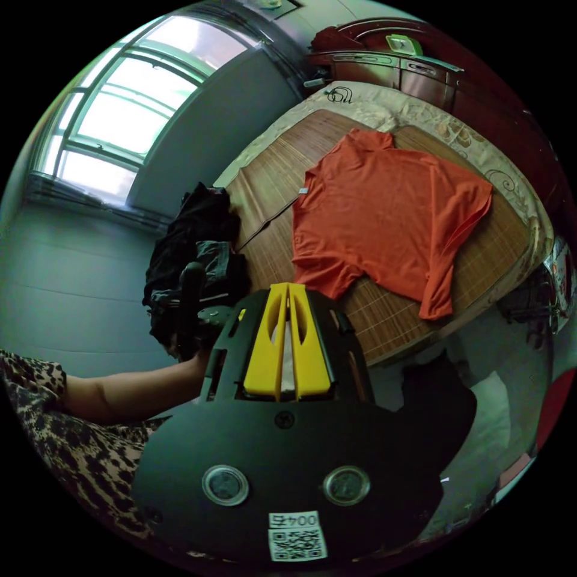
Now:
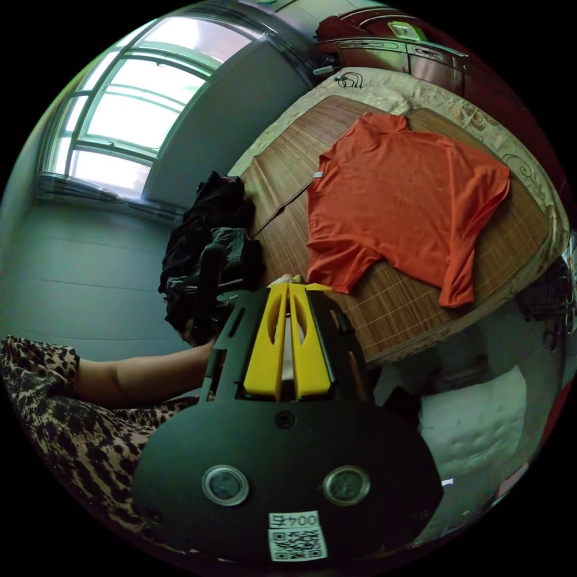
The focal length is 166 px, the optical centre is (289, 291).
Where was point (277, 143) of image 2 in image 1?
[263, 156]
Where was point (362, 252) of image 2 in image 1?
[345, 268]
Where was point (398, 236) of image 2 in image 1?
[380, 253]
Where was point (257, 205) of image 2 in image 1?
[242, 219]
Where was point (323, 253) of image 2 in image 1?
[307, 270]
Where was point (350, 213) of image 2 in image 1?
[334, 230]
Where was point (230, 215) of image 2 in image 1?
[215, 228]
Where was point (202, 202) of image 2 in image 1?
[188, 213]
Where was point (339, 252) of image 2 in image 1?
[323, 269]
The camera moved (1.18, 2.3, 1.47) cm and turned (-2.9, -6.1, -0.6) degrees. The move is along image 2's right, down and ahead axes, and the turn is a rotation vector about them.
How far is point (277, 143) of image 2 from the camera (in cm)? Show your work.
Match in image 1: (263, 156)
Lens distortion: too large to triangulate
Estimated depth ≈ 76.5 cm
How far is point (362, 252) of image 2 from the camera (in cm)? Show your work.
Match in image 1: (345, 268)
Lens distortion: small
Without the rotation = (345, 268) rotated by (2.9, 6.1, 0.6) degrees = (366, 259)
Disparity in y = 259 − 252 = 7 px, too small to triangulate
Estimated depth ≈ 44.7 cm
